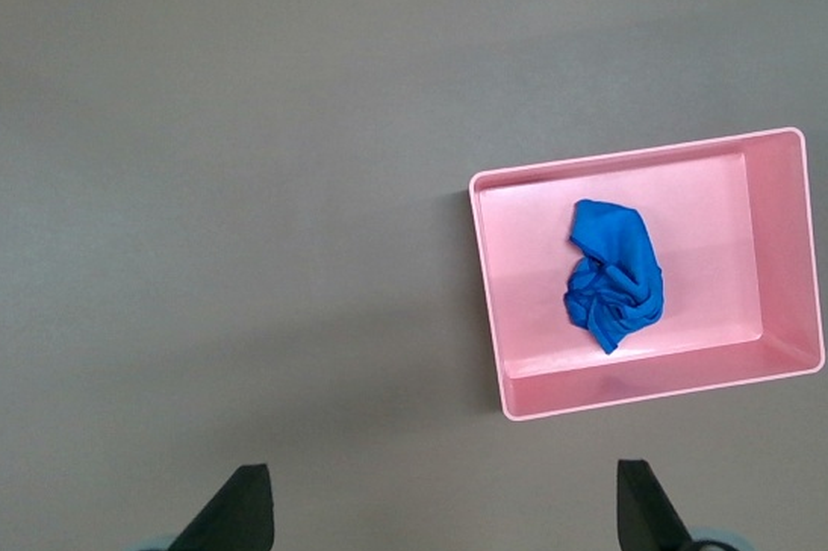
Operator: Do you know how wide the cloth at pixel (x=616, y=291) is?
Robot: 3.8 inches.
Operator: Depth reading at the pink bin at pixel (x=724, y=203)?
Robot: 25.4 inches.
Operator: Let me know the depth of the cloth at pixel (x=616, y=291).
Robot: 24.0 inches.
